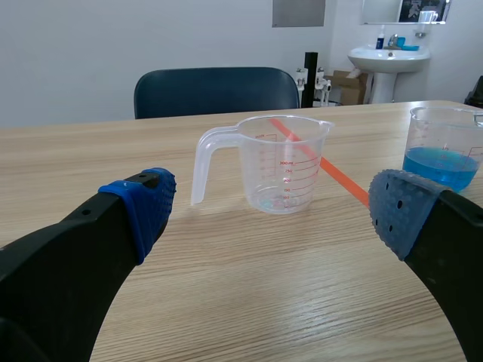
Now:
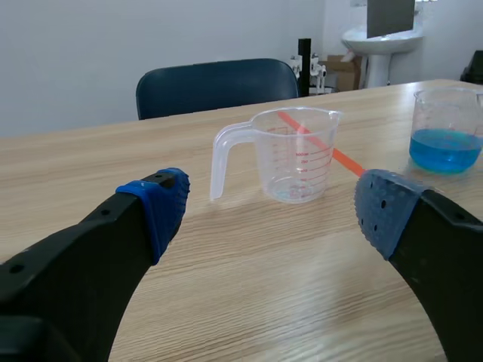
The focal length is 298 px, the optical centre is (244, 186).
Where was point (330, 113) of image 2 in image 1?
[320, 123]
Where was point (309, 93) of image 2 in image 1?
[312, 106]
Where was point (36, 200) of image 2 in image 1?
[12, 191]
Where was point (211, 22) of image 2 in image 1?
[219, 29]
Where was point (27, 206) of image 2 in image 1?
[2, 197]
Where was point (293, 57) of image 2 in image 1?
[299, 70]
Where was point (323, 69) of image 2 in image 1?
[328, 84]
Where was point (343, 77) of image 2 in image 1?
[348, 93]
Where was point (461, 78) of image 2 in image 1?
[465, 102]
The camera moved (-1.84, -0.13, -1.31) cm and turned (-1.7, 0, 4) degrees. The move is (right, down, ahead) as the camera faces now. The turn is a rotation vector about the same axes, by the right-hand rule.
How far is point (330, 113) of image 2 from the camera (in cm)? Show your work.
Same point in image 1: (320, 123)
Lens distortion: small
Corrected for the turn = (320, 123) rotated by (1.7, 0, -4) degrees = (316, 109)
Shift in x = 316 − 330 = -14 px
Pixels from centre = 316 − 244 = 72 px
Depth = (focal length × move right − pixels from centre × move ahead) ÷ shift = (298 × (-1.84) − 72 × (-1.31)) ÷ (-14) = (-548.32 − (-94.32)) ÷ (-14) = -454 ÷ (-14) = 32.4 cm
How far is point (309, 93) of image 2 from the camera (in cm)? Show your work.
Same point in image 1: (312, 106)
Lens distortion: small
Corrected for the turn = (312, 106) rotated by (1.7, 0, -4) degrees = (306, 92)
Shift in x = 306 − 309 = -3 px, too small to triangulate
Depth ≈ 210.5 cm
